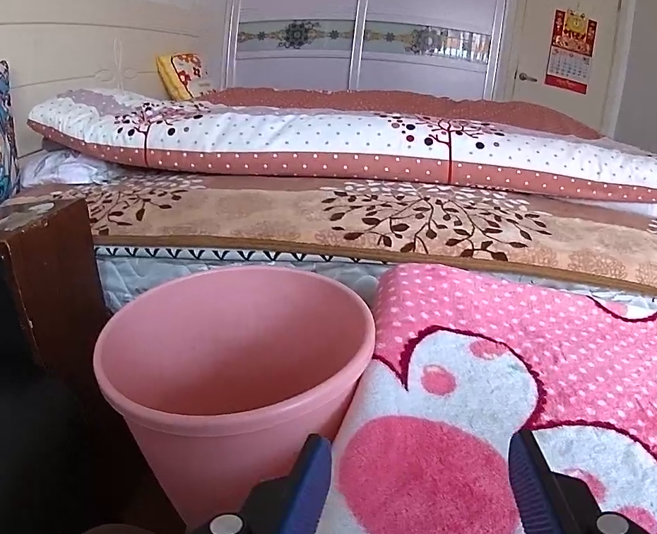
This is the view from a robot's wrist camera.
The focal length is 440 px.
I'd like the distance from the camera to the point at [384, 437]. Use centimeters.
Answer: Close to 25.0 centimetres.
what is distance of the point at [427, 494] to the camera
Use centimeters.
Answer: Estimated at 21.6 centimetres.
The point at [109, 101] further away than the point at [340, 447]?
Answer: yes
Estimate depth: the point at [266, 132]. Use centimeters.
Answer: The depth is 81.9 centimetres.
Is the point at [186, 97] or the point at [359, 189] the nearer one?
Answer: The point at [359, 189] is the nearer one.
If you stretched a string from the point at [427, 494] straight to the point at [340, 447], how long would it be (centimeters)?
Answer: ~5.9 centimetres
